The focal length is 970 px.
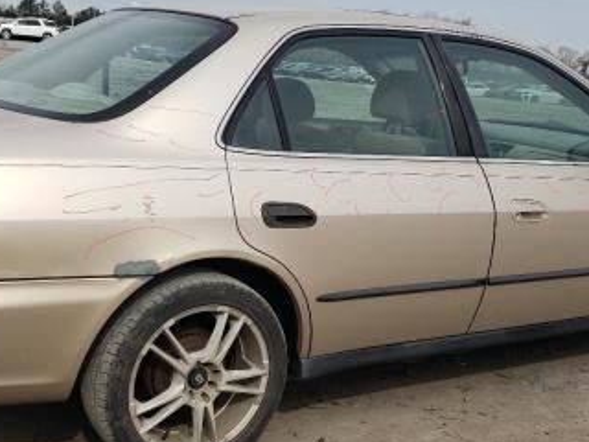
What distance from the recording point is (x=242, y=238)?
3119 mm

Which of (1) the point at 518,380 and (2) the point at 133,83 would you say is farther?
(1) the point at 518,380

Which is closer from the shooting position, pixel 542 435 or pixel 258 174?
pixel 258 174

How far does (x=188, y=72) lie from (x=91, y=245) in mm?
735

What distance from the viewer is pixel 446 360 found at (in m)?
4.51

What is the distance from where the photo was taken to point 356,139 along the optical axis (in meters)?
3.56

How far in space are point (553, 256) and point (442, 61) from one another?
35.8 inches

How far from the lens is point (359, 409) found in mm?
3872

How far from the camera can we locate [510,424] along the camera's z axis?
12.6 ft

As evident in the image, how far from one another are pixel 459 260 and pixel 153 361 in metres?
1.24

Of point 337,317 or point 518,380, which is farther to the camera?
point 518,380

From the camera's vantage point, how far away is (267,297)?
11.1 ft

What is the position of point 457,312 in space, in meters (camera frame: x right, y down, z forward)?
(0.63, 0.35, 3.73)

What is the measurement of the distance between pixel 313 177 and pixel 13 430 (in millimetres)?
1406

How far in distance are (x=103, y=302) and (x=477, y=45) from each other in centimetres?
198

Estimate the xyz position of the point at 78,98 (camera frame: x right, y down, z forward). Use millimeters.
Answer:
(-737, -417, 3311)

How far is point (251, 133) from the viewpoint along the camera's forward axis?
128 inches

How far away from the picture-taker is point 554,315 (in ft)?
13.4

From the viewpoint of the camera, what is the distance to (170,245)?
9.79 ft

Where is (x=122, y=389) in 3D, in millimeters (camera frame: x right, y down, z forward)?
(-531, 520, 2976)

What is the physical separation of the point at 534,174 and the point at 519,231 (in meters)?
0.27
